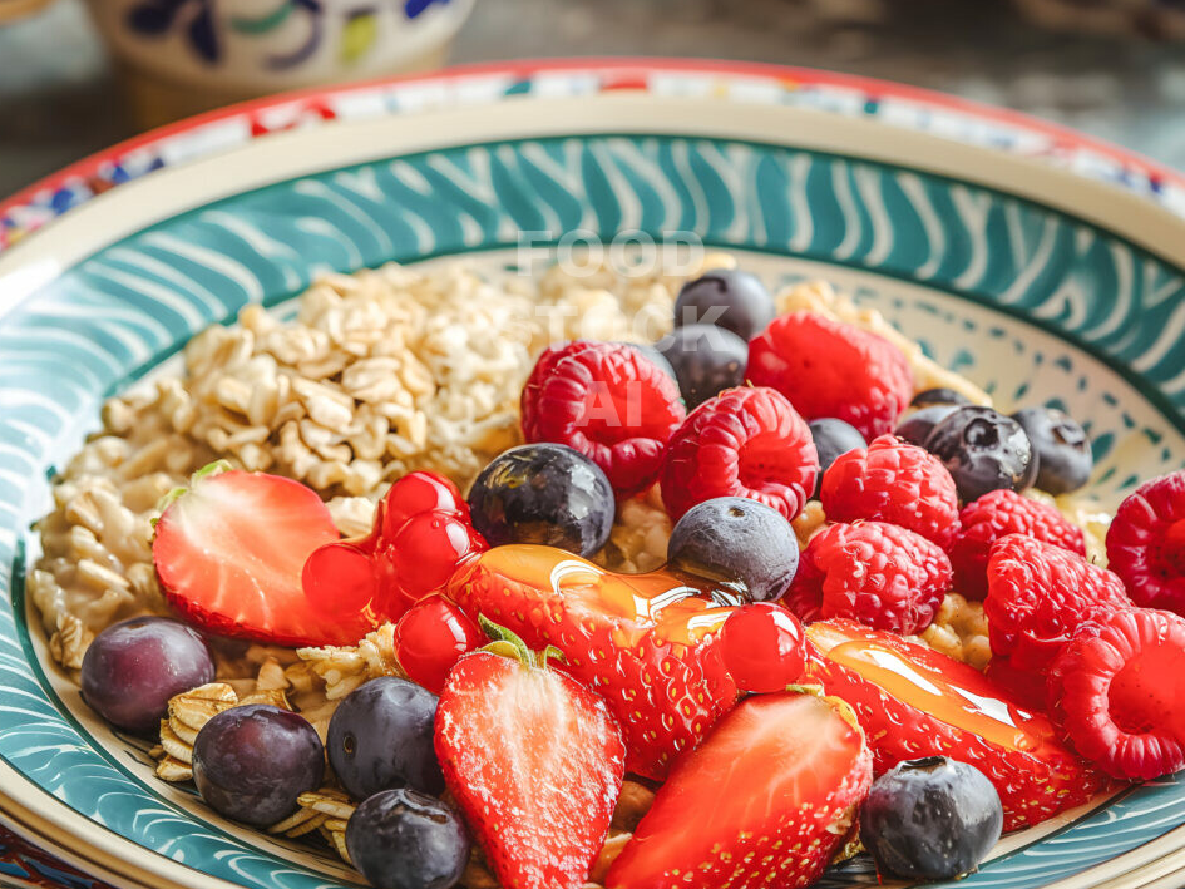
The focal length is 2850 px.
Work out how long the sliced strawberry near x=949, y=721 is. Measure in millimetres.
About 40 millimetres
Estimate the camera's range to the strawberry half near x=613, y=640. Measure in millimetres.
About 348 millimetres
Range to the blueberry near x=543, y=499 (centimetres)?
About 36.5 centimetres
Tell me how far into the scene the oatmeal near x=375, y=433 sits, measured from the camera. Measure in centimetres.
About 39.2 centimetres
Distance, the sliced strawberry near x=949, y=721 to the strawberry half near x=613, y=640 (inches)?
About 1.7 inches
